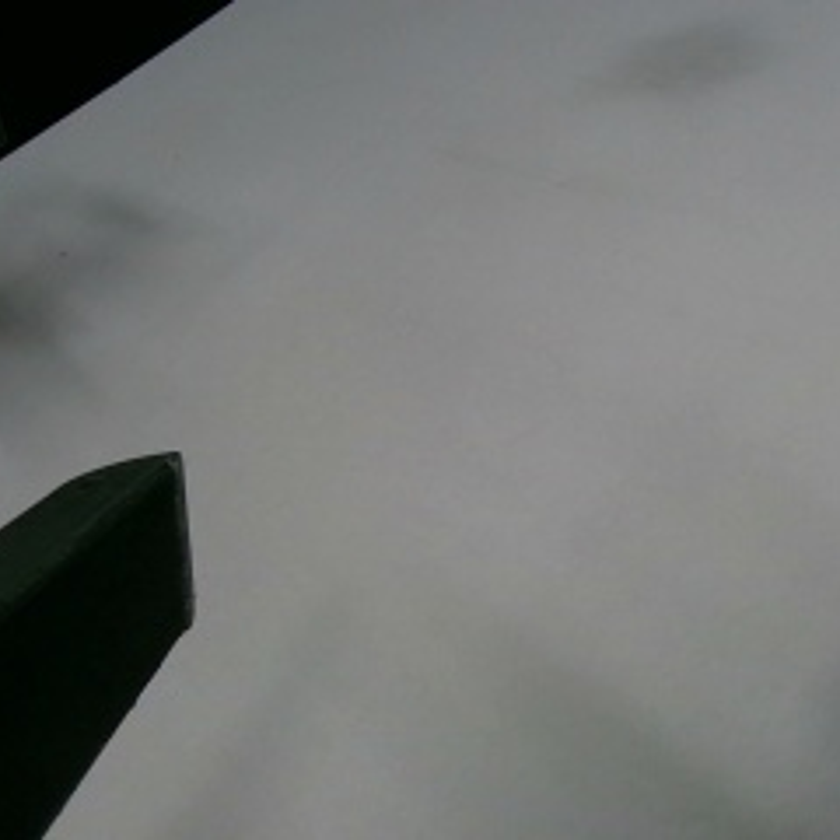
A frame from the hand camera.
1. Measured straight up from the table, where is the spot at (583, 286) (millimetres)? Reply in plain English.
The spot at (583, 286) is 0 mm above the table.
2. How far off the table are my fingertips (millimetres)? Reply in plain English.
The fingertips are 70 mm off the table.
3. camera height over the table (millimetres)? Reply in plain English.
The lens's height over the table is 160 mm.
